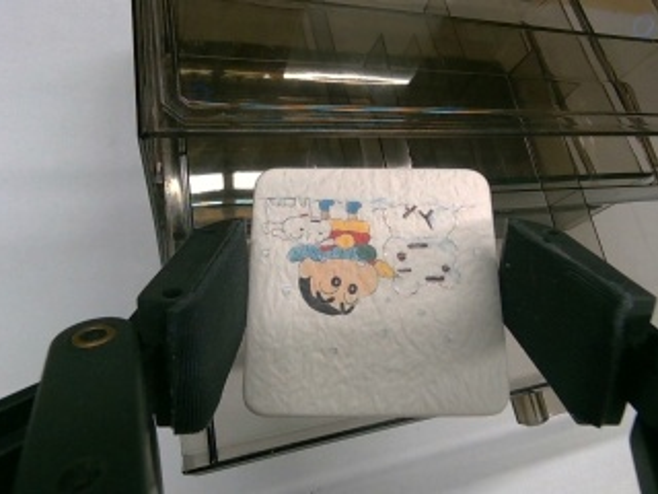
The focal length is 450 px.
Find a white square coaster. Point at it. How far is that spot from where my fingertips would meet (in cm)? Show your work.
Where the fingertips would meet: pixel (383, 276), depth ≈ 11.4 cm
White square coaster: pixel (373, 334), depth ≈ 9.5 cm
Forward = object depth − fingertip depth = 9.5 − 11.4 = -1.9 cm
Right of the fingertips ≈ -0.4 cm
Down from the fingertips ≈ 1.1 cm
Total distance = √(forward² + right² + down²) = √((-1.9)² + (-0.4)² + 1.1²) = 2.2 cm
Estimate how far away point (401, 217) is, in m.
0.102
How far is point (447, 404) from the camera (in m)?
0.092
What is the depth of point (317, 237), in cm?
10.0
